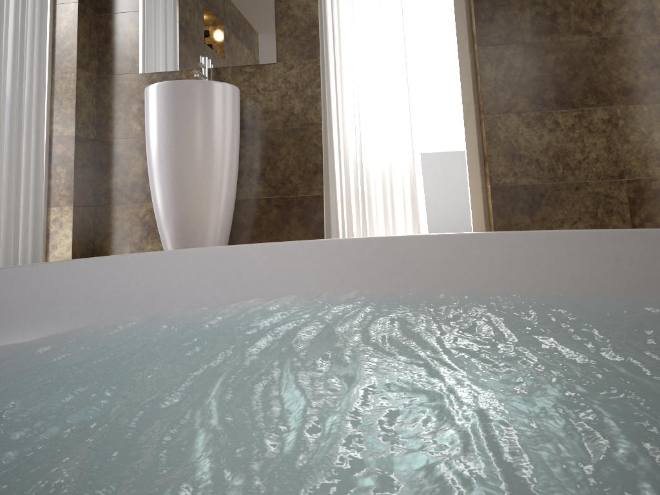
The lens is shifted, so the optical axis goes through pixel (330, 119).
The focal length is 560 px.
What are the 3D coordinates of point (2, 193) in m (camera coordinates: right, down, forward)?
(-1.33, 0.30, 2.26)

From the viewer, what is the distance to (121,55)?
10.2 feet

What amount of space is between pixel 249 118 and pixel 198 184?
0.55 m

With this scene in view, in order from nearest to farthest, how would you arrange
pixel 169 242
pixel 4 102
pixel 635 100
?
pixel 4 102 < pixel 169 242 < pixel 635 100

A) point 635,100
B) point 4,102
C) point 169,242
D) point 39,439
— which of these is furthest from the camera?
point 635,100

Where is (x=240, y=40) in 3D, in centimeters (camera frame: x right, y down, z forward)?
(-48, -43, 302)

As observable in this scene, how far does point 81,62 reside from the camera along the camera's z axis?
2.95 metres

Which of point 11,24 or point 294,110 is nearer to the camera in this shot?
point 11,24

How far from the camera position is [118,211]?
296cm

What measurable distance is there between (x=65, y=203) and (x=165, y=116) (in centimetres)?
76

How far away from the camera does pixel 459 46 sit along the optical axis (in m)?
2.98

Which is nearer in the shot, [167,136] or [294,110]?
[167,136]

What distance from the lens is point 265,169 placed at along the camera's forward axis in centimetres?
290

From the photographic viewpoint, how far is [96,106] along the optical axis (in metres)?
3.07

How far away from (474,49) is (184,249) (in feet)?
6.93

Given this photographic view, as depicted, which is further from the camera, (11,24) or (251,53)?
(251,53)

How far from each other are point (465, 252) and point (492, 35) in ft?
5.67

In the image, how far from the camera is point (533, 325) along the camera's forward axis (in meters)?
0.92

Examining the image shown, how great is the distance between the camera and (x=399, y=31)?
2.88 metres

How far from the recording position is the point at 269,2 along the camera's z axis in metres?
3.03

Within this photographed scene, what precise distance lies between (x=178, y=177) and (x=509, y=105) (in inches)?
64.8

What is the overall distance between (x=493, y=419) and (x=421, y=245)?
0.91 m

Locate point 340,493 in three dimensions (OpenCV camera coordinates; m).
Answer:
(0.01, 0.28, 0.42)
